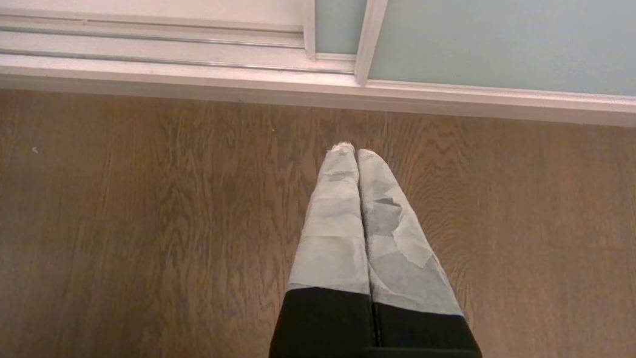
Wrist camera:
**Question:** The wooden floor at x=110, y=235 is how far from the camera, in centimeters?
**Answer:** 64.5 cm.

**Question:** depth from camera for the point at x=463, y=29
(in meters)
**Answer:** 0.474 m.

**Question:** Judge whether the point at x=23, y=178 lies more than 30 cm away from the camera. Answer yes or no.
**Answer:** Yes.

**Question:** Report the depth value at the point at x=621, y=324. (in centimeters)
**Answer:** 65.7 cm.

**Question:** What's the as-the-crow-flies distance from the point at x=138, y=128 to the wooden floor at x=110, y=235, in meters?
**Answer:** 0.190 m.

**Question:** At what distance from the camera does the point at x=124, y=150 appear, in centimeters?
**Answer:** 67.6 cm.

